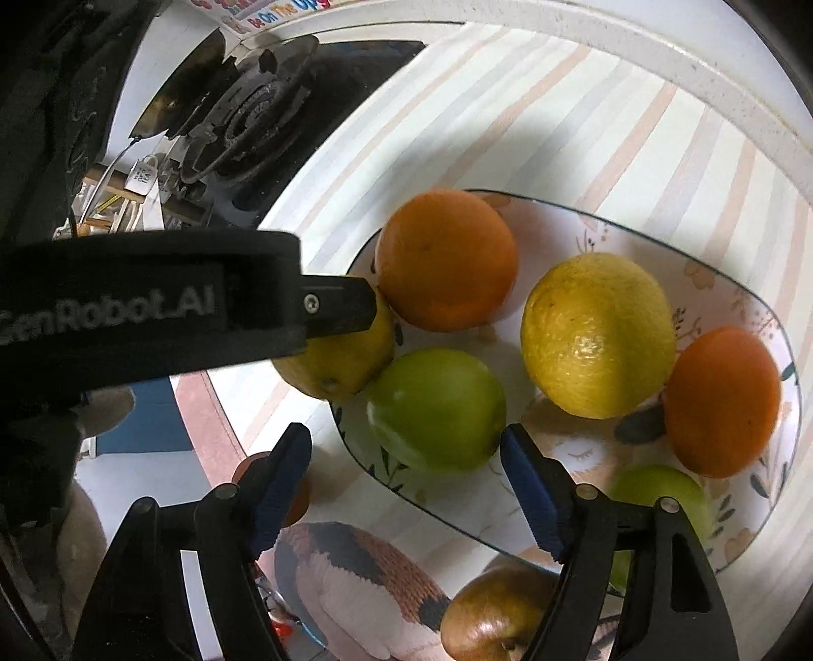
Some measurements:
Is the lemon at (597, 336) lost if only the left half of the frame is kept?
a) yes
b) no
a) yes
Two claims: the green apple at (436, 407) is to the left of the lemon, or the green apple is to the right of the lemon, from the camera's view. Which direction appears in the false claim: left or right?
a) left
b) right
b) right
